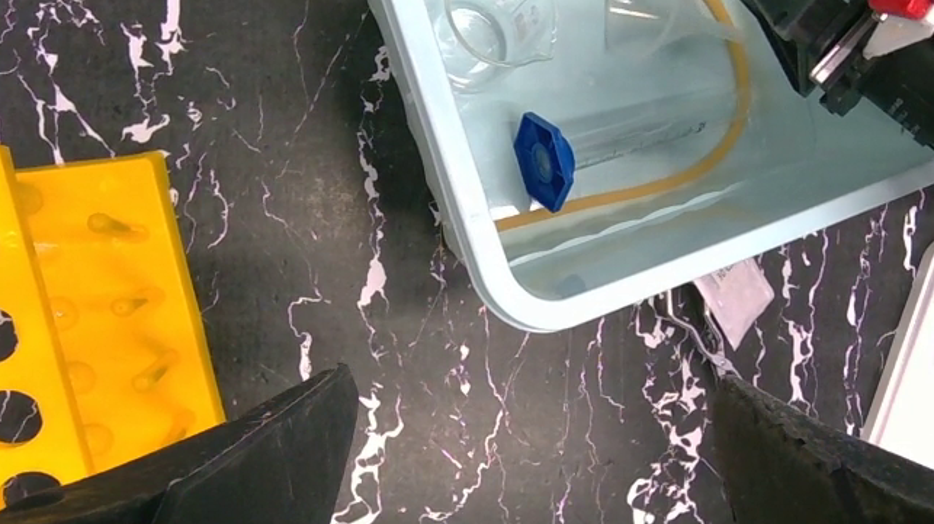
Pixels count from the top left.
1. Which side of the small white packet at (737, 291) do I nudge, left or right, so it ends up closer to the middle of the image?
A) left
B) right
B) right
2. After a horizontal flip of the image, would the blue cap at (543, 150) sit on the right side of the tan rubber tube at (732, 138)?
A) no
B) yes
B) yes
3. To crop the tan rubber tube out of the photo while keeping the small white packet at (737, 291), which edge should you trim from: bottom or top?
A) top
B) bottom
A) top
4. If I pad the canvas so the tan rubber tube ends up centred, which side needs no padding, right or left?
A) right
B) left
B) left
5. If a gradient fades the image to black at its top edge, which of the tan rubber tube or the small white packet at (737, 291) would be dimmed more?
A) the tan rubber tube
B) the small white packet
A) the tan rubber tube
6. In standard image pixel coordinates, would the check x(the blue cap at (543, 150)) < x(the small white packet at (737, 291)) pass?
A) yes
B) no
A) yes
